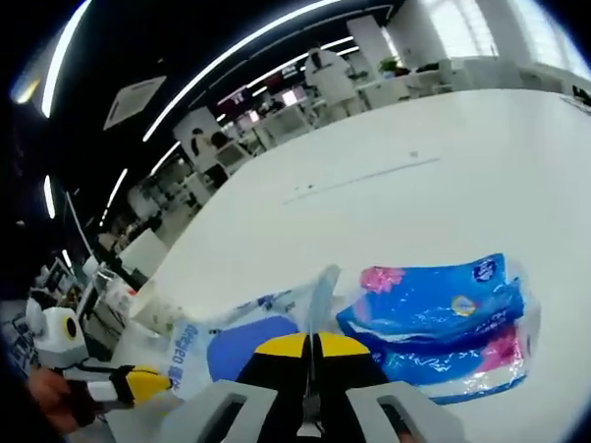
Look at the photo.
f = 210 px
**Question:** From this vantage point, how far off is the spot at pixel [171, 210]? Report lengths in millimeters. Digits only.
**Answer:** 4343

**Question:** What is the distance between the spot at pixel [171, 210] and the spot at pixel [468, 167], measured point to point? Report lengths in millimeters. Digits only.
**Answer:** 5241

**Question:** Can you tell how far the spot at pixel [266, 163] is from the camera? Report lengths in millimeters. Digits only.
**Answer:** 810

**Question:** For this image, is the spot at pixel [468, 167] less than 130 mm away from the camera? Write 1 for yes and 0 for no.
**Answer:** 0

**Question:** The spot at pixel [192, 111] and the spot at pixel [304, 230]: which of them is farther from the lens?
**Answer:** spot at pixel [192, 111]

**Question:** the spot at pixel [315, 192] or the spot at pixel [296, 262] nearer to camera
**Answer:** spot at pixel [296, 262]

